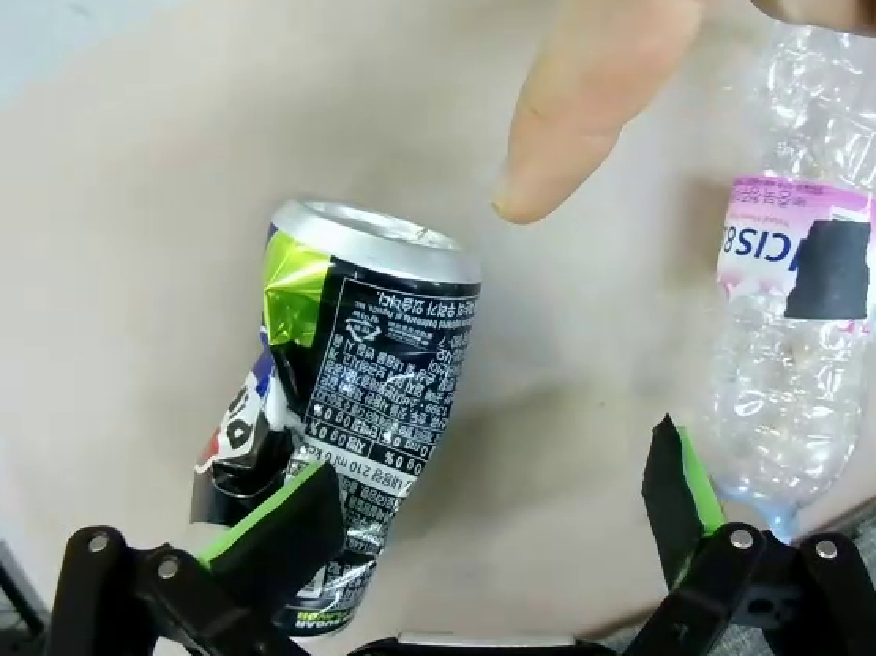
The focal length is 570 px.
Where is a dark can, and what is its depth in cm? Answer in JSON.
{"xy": [370, 292], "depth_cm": 11.7}
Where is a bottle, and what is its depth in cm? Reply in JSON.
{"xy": [808, 249], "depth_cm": 12.5}
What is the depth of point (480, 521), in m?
0.179
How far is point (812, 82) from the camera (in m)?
0.128
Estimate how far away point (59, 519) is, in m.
0.169
